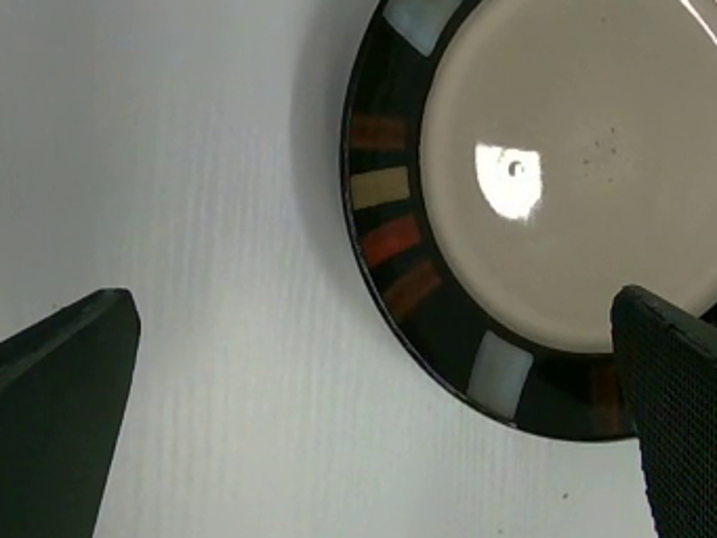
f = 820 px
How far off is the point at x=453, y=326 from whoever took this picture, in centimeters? 30.7
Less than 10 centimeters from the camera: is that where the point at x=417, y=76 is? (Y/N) N
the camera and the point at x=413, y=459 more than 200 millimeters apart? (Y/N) Y
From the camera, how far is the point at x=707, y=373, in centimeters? 10.8
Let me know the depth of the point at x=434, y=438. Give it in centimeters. 33.6
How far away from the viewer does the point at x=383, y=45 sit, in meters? 0.279
